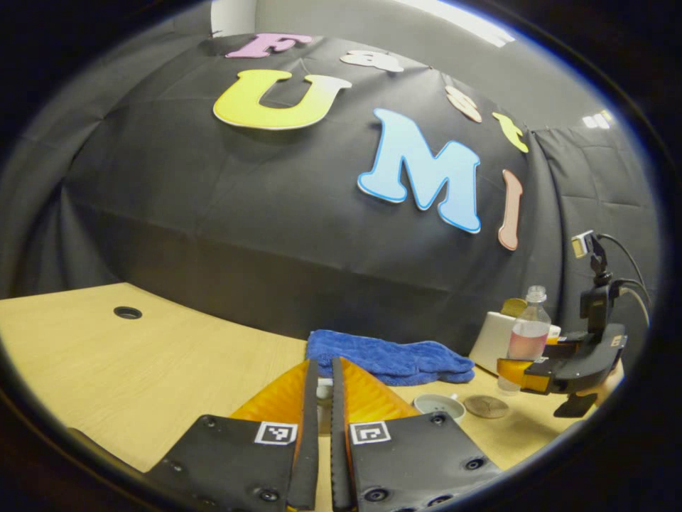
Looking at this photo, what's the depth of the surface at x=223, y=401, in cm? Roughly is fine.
About 18 centimetres from the camera.
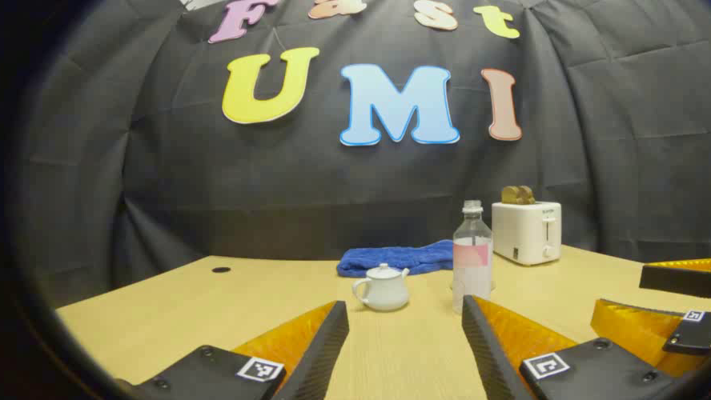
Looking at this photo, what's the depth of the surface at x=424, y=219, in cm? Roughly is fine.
About 77 centimetres from the camera.
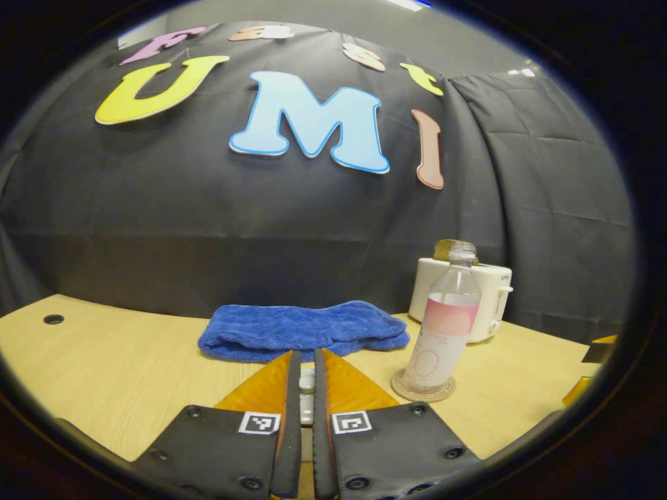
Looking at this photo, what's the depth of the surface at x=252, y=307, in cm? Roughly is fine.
About 42 centimetres from the camera.
